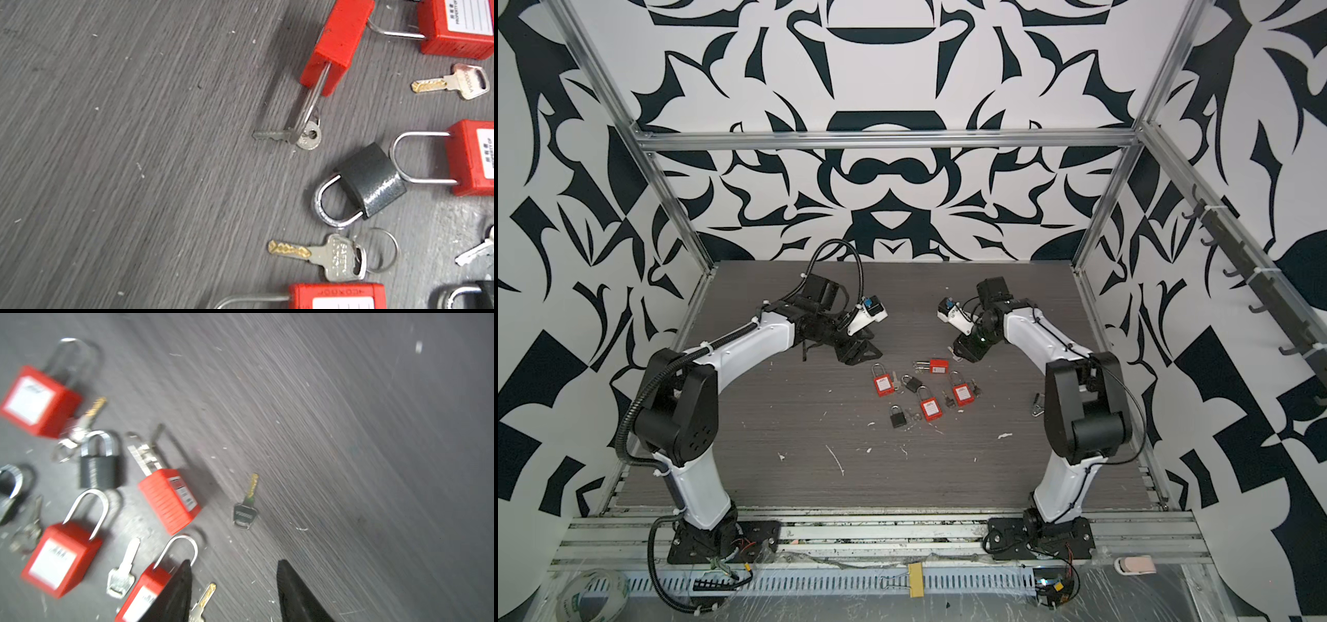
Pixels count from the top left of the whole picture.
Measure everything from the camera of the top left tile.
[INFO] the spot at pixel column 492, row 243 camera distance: 9 in
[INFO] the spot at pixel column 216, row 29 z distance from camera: 10 in
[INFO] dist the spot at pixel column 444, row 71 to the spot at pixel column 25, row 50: 10 in
